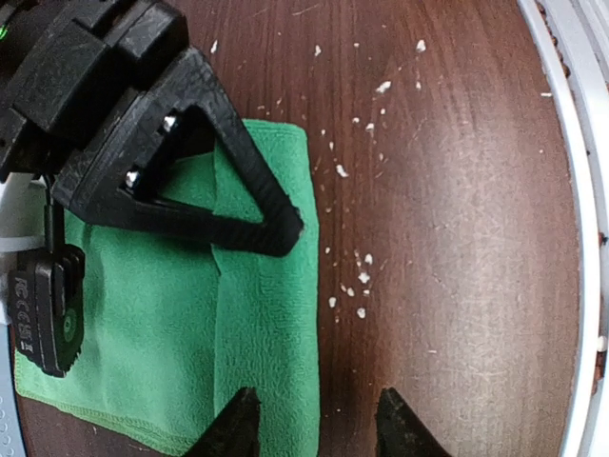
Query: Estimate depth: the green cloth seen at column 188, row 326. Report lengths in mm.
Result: Around 135 mm
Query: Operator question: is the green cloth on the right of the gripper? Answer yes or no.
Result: No
